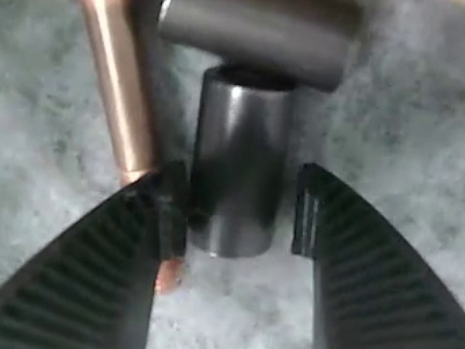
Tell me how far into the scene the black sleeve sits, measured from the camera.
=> 10.9 cm
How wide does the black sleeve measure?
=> 1.7 cm
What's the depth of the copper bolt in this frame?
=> 11.2 cm
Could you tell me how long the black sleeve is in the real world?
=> 3.5 cm
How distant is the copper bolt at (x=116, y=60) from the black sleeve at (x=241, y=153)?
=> 2.8 cm
